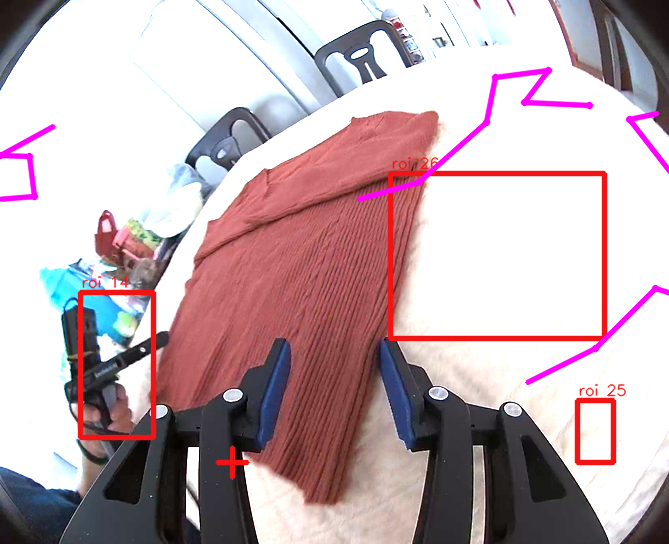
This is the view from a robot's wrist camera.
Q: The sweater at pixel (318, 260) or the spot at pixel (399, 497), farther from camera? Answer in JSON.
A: {"result": "sweater at pixel (318, 260)"}
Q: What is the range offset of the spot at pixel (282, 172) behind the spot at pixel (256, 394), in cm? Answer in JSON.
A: {"result_cm": 27.5}
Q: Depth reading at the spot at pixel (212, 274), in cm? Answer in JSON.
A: {"result_cm": 29.8}
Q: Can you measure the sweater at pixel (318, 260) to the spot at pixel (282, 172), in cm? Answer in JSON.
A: {"result_cm": 23.5}
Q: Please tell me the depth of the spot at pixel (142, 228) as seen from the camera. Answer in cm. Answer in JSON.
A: {"result_cm": 78.9}
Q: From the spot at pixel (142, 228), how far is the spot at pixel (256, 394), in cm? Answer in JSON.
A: {"result_cm": 103.8}
